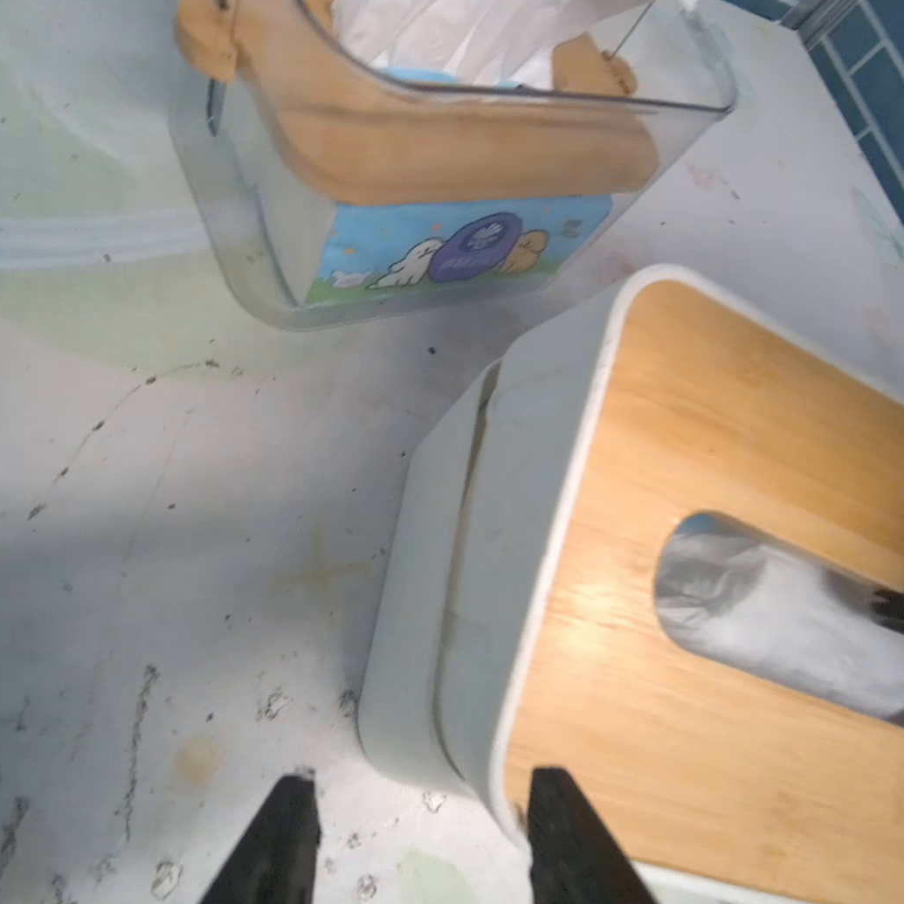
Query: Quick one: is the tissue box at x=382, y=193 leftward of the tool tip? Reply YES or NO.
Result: YES
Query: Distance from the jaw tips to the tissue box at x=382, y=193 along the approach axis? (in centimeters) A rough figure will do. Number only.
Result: 13
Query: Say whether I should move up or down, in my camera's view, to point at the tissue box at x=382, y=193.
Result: up
